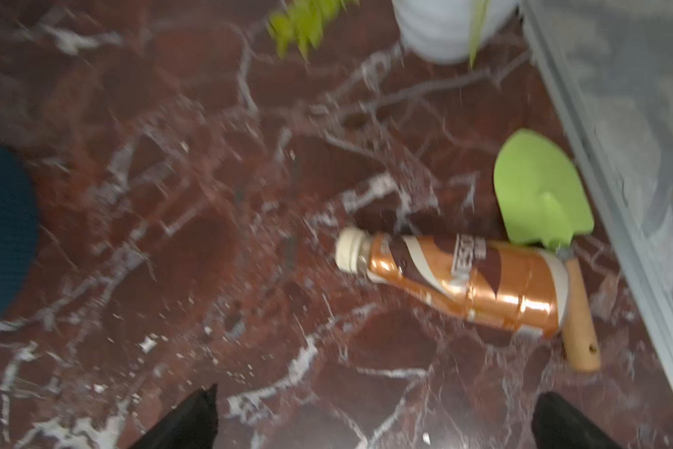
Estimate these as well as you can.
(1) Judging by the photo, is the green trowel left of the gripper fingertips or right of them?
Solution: right
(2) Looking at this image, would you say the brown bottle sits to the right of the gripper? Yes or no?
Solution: yes
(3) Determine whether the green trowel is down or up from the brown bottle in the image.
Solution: up
